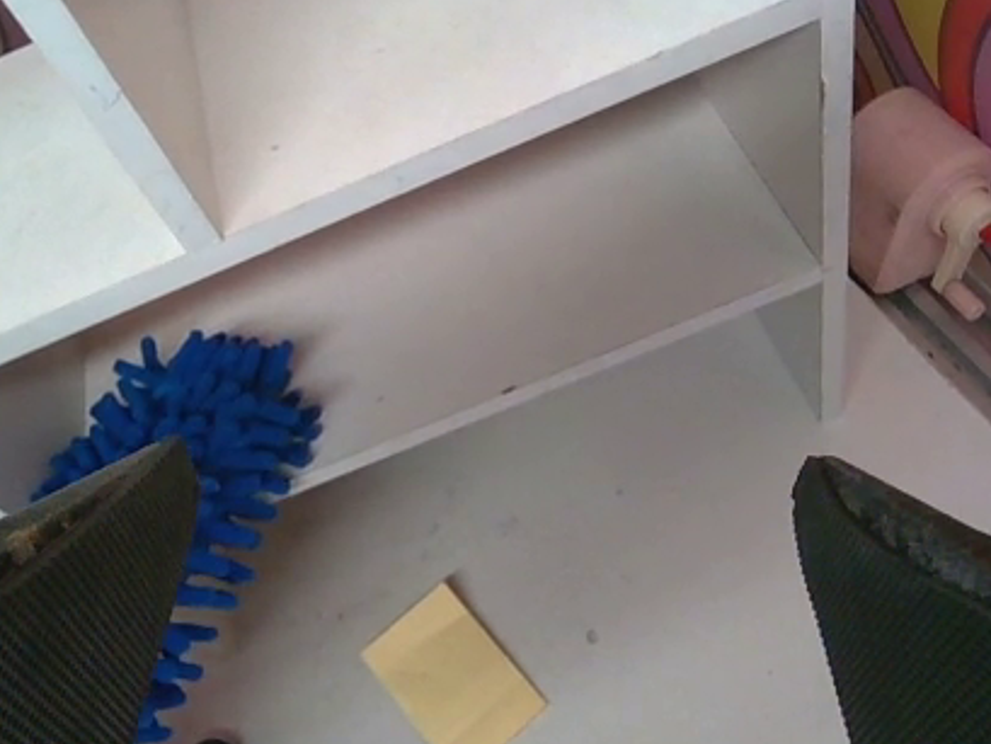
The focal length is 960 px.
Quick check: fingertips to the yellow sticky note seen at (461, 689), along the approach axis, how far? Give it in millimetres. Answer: Close to 81 mm.
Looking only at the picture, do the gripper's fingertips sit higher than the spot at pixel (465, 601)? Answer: Yes.
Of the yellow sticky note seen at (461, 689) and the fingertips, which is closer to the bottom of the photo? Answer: The yellow sticky note seen at (461, 689) is closer to the bottom edge than the fingertips.
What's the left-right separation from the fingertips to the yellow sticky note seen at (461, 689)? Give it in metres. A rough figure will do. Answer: That's 0.02 m left.
